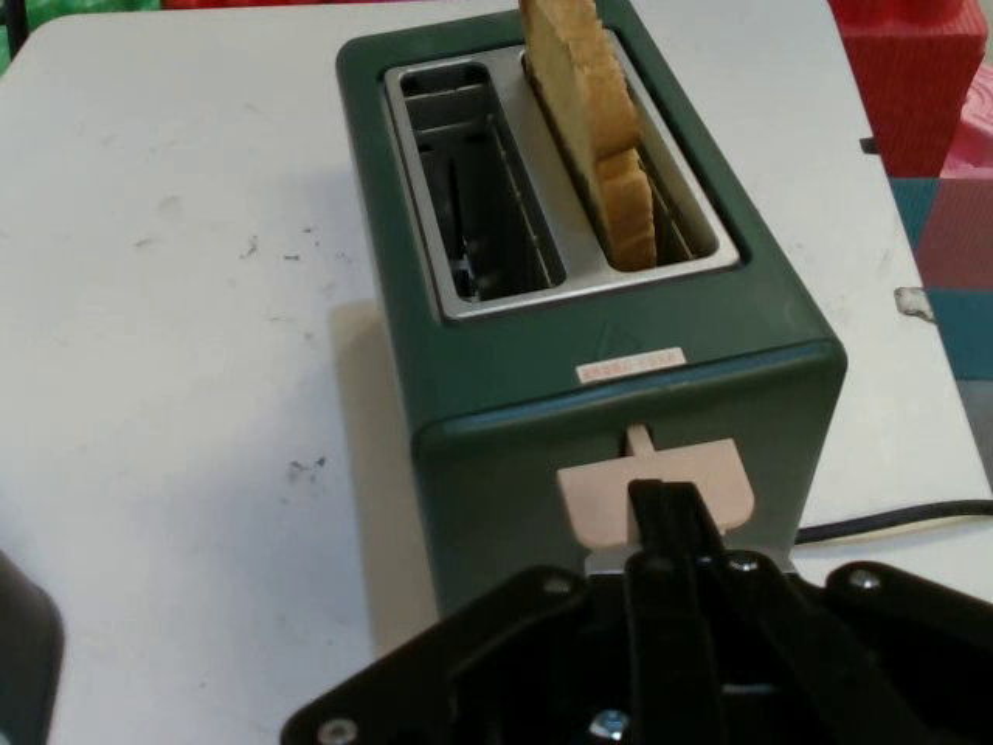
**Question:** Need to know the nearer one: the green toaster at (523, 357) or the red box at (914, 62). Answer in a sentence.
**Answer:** In this photo, of the green toaster at (523, 357) and the red box at (914, 62), the one closer to the camera is the green toaster.

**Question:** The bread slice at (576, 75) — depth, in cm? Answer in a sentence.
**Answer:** From the lens, the bread slice at (576, 75) is about 28.0 cm away.

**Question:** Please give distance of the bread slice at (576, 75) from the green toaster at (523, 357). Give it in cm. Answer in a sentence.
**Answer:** The vector from the bread slice at (576, 75) to the green toaster at (523, 357) has a length of 8.7 cm.

